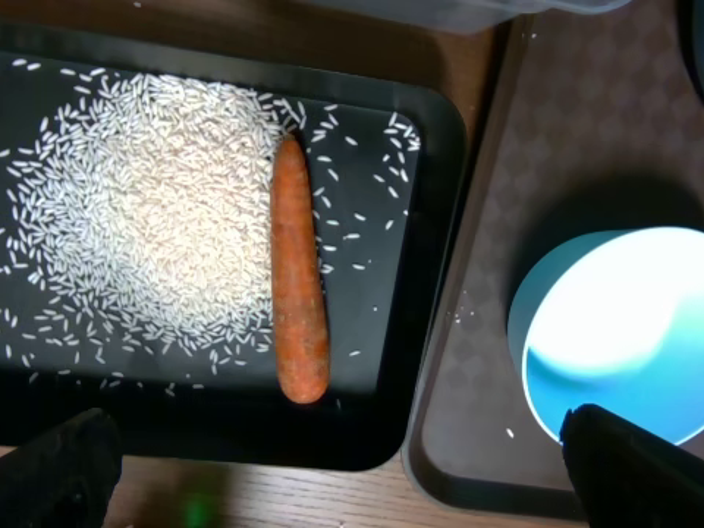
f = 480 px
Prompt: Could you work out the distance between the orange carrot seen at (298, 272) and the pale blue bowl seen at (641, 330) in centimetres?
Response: 19.9

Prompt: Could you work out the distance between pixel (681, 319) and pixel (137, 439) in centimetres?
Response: 29.8

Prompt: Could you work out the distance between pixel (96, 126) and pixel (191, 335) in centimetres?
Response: 11.2

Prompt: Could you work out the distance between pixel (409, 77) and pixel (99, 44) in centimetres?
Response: 14.2

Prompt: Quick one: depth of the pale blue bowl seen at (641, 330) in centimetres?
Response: 27.4

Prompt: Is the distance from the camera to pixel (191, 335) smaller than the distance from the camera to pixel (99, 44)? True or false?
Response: False

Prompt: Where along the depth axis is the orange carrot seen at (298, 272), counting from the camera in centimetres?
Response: 22.5

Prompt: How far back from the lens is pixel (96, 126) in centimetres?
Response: 21.8

